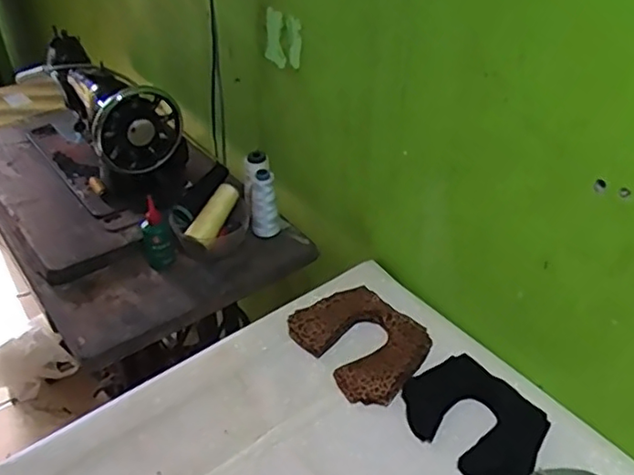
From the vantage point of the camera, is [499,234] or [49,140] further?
[49,140]

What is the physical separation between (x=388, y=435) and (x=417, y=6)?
0.49 metres

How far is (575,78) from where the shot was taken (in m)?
0.57

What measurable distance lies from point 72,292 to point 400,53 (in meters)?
0.57

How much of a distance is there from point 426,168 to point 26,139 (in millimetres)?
834

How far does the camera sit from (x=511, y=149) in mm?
648

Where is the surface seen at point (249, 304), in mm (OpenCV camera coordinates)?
(-128, 126, 1158)

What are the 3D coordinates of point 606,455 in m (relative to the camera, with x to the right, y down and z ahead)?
(0.312, 0.235, 0.666)

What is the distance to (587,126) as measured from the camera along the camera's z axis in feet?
1.87

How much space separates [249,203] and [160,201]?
0.528ft

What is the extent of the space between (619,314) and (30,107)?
120.8 cm

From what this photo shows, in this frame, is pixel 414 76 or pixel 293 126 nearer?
pixel 414 76

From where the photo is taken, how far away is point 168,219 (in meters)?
0.93

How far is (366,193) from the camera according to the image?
905 mm

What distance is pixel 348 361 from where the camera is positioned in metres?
0.78

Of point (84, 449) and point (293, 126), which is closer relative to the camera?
point (84, 449)

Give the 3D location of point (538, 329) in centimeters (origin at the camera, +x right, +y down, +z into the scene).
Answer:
(26.1, 10.9, 72.5)

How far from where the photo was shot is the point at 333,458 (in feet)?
2.22

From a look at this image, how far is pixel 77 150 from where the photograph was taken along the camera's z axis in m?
1.17

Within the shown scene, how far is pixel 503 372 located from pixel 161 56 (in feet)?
3.40

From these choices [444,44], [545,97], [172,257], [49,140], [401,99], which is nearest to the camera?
[545,97]

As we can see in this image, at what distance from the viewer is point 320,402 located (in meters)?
0.74

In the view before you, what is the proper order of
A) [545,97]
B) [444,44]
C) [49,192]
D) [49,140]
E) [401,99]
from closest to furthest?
[545,97]
[444,44]
[401,99]
[49,192]
[49,140]
